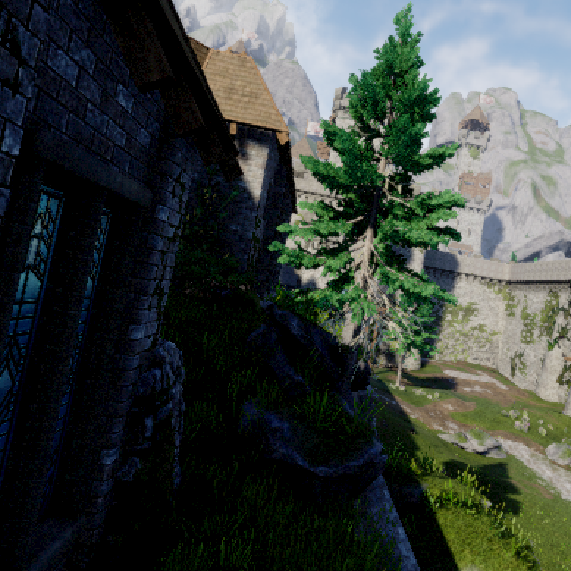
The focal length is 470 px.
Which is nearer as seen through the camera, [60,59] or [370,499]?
[60,59]

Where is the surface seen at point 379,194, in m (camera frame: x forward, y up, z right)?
(11.80, 2.38, 2.48)

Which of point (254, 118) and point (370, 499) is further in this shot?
point (254, 118)

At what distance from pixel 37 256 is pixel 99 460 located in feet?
9.73

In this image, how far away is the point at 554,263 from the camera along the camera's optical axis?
175 feet

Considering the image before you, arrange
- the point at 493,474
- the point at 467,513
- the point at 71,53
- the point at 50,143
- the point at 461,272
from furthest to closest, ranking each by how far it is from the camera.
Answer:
the point at 461,272 > the point at 493,474 > the point at 467,513 > the point at 71,53 > the point at 50,143

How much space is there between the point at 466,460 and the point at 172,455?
24521 millimetres

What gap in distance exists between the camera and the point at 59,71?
147 inches

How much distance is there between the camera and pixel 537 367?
54.5 meters

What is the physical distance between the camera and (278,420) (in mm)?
9258

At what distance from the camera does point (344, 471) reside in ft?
26.9

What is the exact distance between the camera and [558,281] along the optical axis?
169 feet

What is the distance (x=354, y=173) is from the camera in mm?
10952

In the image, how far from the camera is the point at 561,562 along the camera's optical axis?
17.3 m

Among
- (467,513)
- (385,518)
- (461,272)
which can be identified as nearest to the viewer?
(385,518)

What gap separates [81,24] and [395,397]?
37906mm

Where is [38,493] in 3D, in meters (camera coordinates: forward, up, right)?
(4.66, -1.82, -2.12)

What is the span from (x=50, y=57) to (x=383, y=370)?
162ft

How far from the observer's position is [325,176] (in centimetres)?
1199

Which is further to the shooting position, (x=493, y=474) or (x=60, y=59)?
(x=493, y=474)

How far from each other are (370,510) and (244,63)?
52.0ft

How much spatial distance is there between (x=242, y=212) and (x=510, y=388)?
158 ft

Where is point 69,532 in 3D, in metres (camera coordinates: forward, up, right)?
(5.50, -2.56, -2.20)
